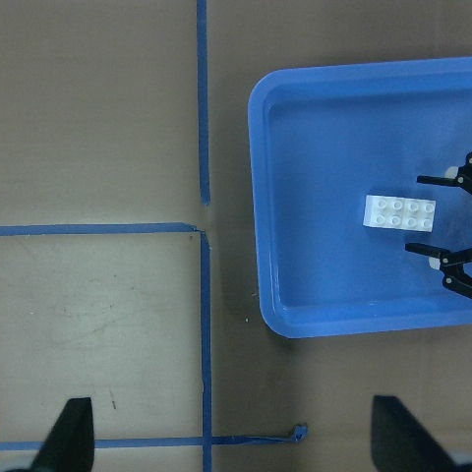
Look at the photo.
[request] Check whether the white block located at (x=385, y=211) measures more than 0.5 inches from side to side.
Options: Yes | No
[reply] Yes
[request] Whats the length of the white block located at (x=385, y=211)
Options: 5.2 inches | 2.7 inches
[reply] 2.7 inches
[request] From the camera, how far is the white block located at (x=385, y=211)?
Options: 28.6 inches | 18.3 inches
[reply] 18.3 inches
